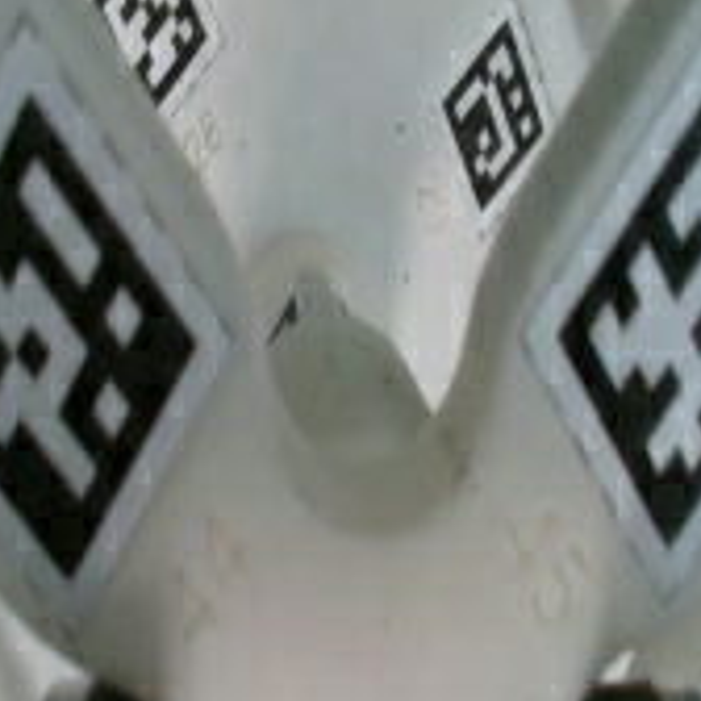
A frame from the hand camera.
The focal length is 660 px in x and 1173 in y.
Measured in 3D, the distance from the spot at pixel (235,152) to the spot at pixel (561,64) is 3.2 inches.
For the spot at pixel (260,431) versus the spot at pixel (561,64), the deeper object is the spot at pixel (561,64).
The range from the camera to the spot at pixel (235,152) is 6.3 inches.
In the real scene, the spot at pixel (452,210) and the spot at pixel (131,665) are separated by 4.7 inches, point to point.
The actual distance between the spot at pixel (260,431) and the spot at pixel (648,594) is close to 1.7 inches.
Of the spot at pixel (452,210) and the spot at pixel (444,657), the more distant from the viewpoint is the spot at pixel (452,210).
